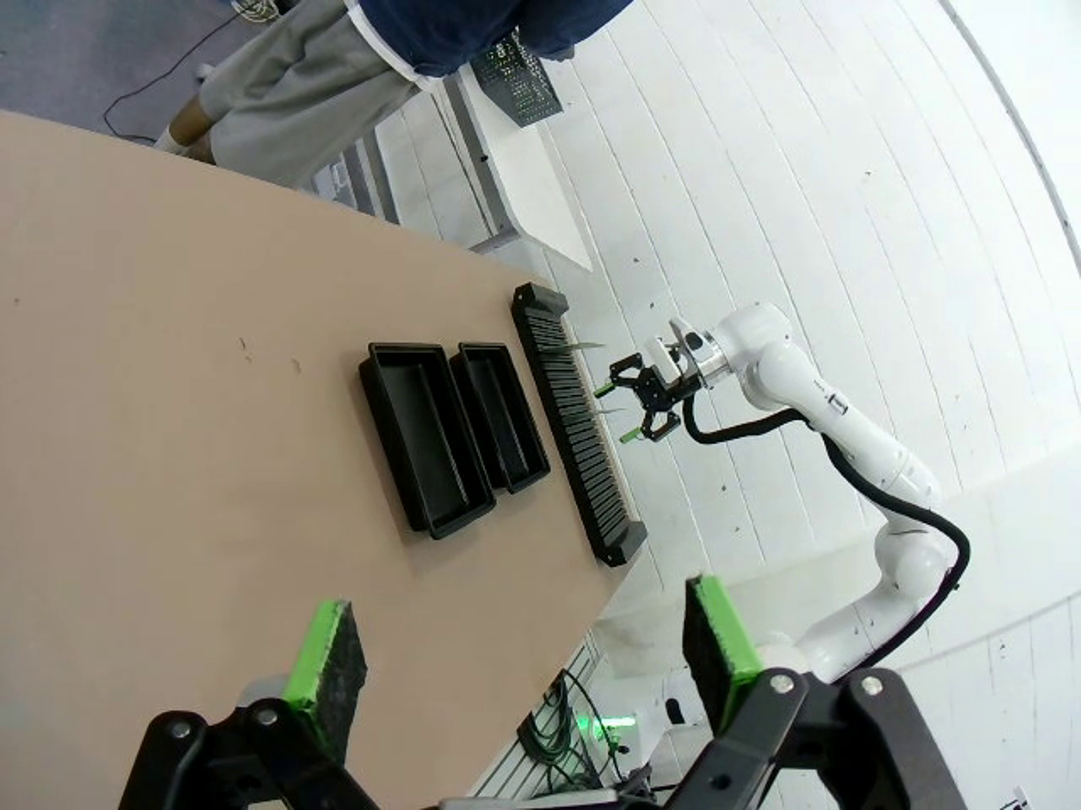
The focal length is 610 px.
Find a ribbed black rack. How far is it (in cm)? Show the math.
Pixel: (537, 307)
Endpoints: (530, 285), (626, 560)
Apparent span = sqrt((626 - 530)**2 + (560 - 285)**2) = 291 px
Physical span ~ 47.7 cm
Depth = focal length * physical span / apparent span = 610 * 47.7 / 291 = 100.0 cm
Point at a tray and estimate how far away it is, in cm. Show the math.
Pixel: (423, 426)
Endpoints: (395, 345), (458, 529)
Apparent span = sqrt((458 - 395)**2 + (529 - 345)**2) = 194 px
Physical span ~ 18.9 cm
Depth = focal length * physical span / apparent span = 610 * 18.9 / 194 = 59.4 cm
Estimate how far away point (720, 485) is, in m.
2.069
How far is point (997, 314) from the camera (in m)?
1.662
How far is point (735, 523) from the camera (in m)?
2.050
